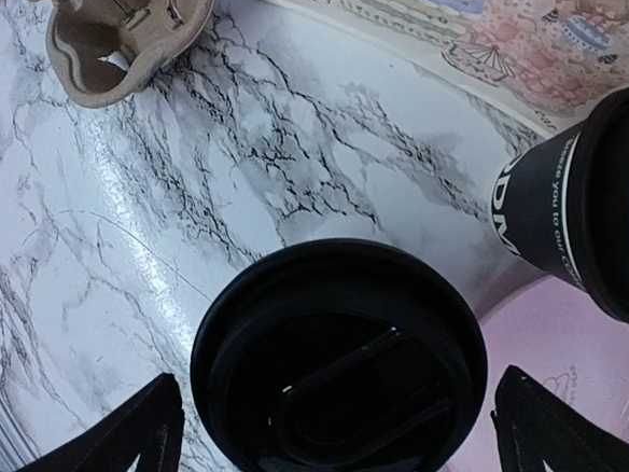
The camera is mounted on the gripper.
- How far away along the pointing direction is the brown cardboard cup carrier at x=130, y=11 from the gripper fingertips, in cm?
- 17.7 cm
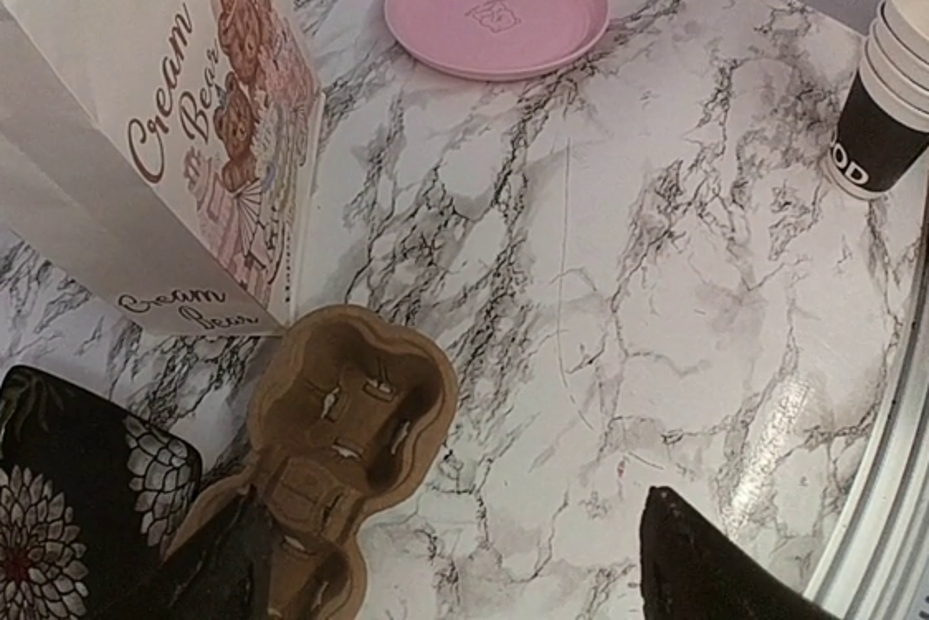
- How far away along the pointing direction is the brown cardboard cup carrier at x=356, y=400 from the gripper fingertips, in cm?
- 18.9 cm
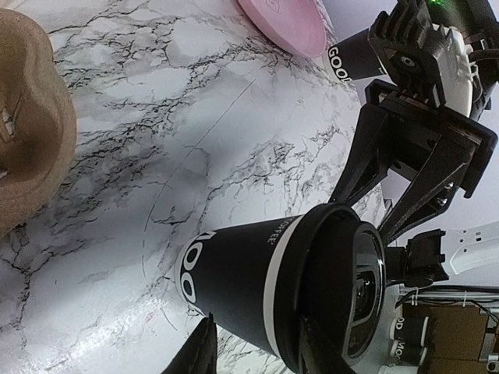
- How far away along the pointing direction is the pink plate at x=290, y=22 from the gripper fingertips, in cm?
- 32.8 cm
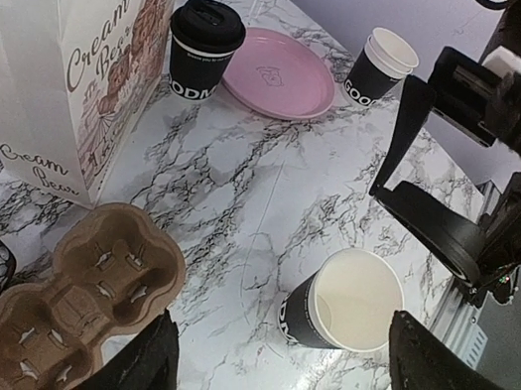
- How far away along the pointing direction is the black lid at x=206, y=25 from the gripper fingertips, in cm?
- 30.6 cm
